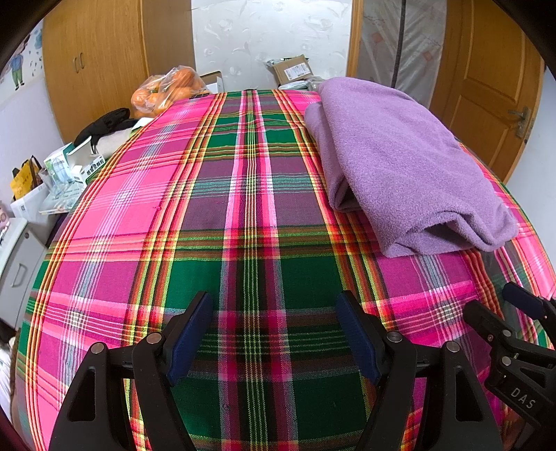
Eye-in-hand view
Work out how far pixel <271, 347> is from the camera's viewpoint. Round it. 4 inches.
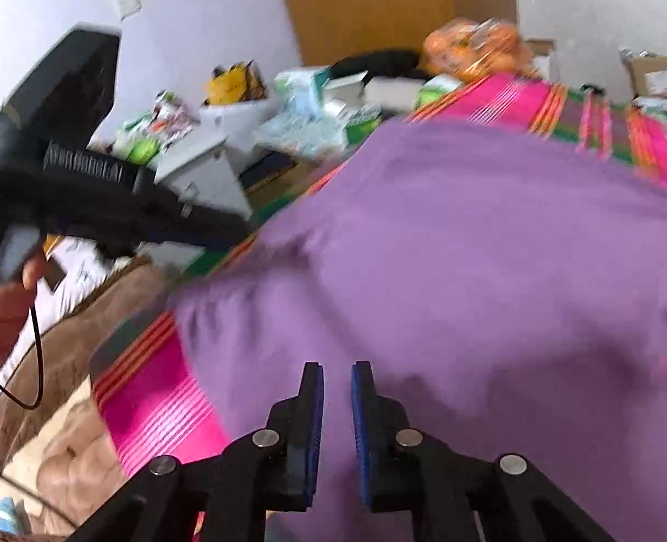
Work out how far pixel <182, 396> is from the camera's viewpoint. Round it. 7 inches.
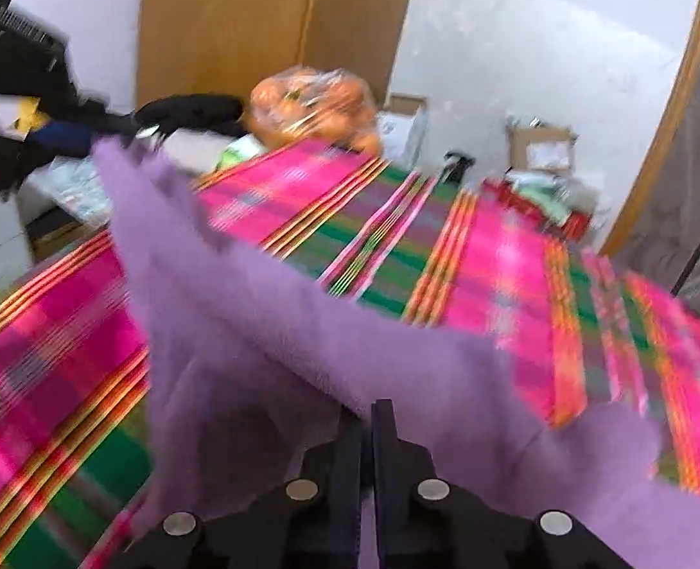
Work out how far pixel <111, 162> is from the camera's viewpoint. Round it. 7 inches.
